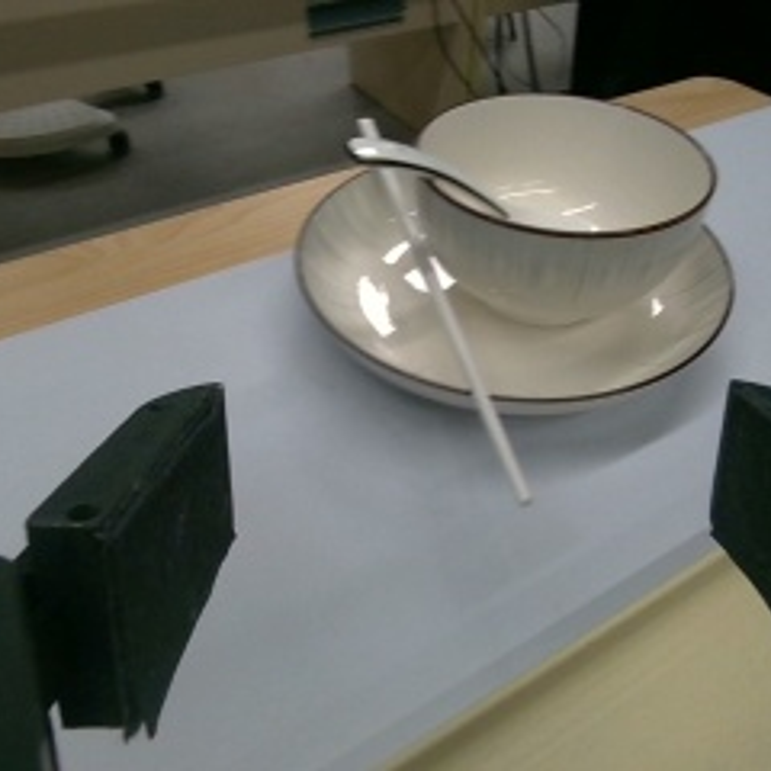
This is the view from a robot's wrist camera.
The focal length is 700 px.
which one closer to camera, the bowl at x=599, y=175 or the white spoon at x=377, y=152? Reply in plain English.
Between the bowl at x=599, y=175 and the white spoon at x=377, y=152, the one closer to the camera is the white spoon.
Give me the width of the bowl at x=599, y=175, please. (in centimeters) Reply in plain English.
The true width of the bowl at x=599, y=175 is 9.8 cm.
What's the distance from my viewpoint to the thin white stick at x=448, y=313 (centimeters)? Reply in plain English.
The thin white stick at x=448, y=313 lies at roughly 24.9 cm from the camera.
